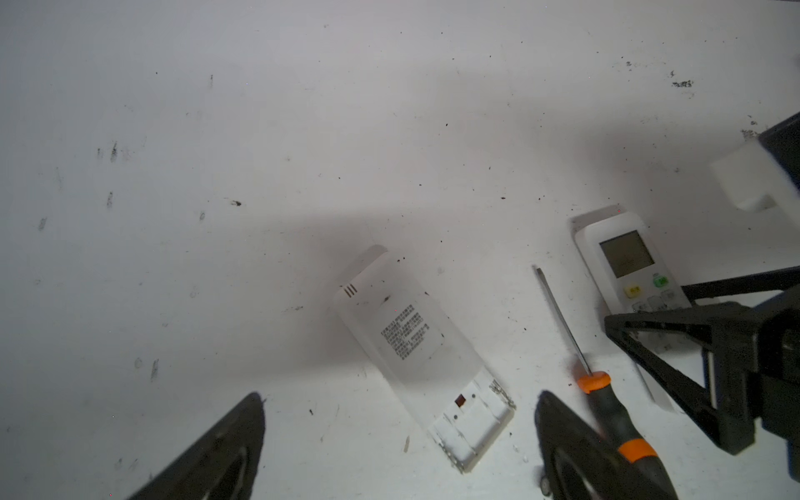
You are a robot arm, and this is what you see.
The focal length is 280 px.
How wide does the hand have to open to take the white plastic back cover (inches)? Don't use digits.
Two inches

